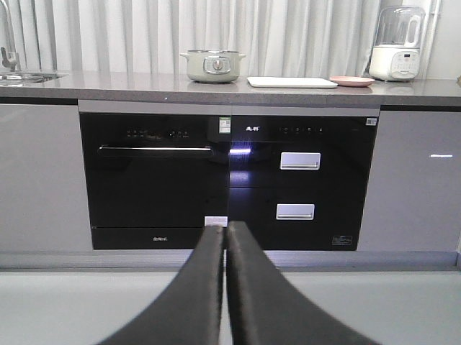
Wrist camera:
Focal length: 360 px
Range to the electric pot at pixel (209, 66)? Measure in feet. Number only.
=> 5.0
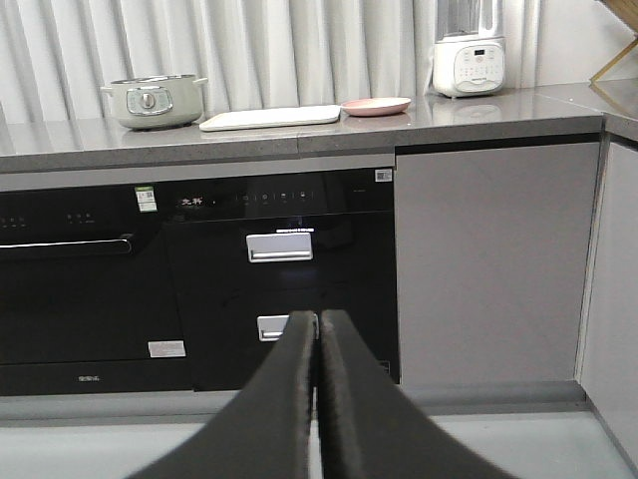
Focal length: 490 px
Range to the electric pot at pixel (152, 102)? Measure in feet. Number only.
=> 4.4
